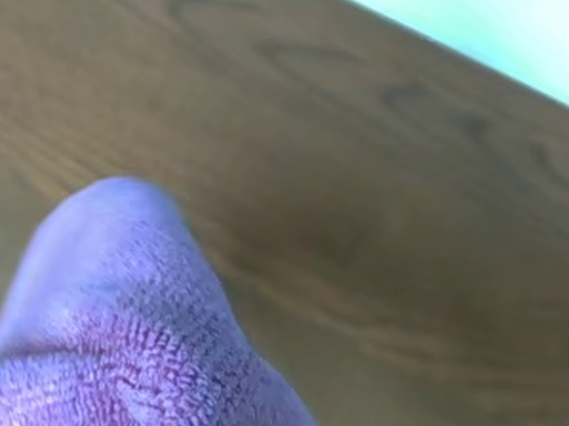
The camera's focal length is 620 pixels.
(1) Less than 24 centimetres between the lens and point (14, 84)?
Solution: No.
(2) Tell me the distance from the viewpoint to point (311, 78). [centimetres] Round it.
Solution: 65 centimetres.
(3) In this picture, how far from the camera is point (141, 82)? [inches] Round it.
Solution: 23 inches.
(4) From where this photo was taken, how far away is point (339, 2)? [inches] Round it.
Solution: 27 inches.
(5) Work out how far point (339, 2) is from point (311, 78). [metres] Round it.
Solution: 0.10 metres.
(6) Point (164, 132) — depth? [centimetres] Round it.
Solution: 58 centimetres.
